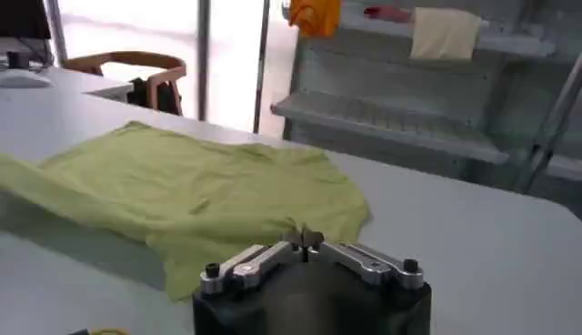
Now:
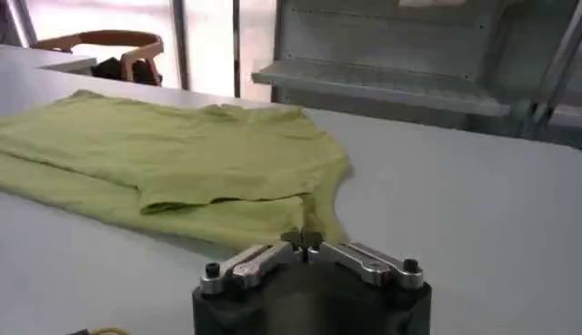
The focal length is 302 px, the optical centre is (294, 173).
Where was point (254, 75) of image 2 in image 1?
[273, 107]
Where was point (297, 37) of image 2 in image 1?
[314, 74]
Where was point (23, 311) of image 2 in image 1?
[133, 318]
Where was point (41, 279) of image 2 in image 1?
[139, 294]
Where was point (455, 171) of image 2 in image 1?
[457, 221]
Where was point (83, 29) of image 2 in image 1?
[113, 49]
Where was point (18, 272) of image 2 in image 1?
[121, 287]
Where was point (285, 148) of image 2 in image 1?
[313, 191]
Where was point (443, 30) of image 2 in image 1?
[449, 78]
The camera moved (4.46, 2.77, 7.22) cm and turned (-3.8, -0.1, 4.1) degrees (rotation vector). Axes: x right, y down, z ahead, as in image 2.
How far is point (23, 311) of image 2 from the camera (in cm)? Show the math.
Same point in image 1: (133, 318)
Lens distortion: small
Without the rotation = (133, 318) rotated by (3.8, 0.1, -4.1) degrees = (148, 305)
Disparity in x = 148 − 23 = 125 px
Pixels from centre = 148 − 294 = -146 px
Depth = (focal length × move right − pixels from centre × move ahead) ÷ disparity = (302 × 4.46 − (-146) × 7.22) ÷ 125 = (1346.92 − (-1054.12)) ÷ 125 = 2401.04 ÷ 125 = 19.2 cm
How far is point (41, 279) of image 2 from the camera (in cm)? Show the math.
Same point in image 1: (139, 294)
Lens distortion: small
Without the rotation = (139, 294) rotated by (3.8, 0.1, -4.1) degrees = (152, 282)
Disparity in x = 152 − 41 = 111 px
Pixels from centre = 152 − 294 = -142 px
Depth = (focal length × move right − pixels from centre × move ahead) ÷ disparity = (302 × 4.46 − (-142) × 7.22) ÷ 111 = (1346.92 − (-1025.24)) ÷ 111 = 2372.16 ÷ 111 = 21.4 cm
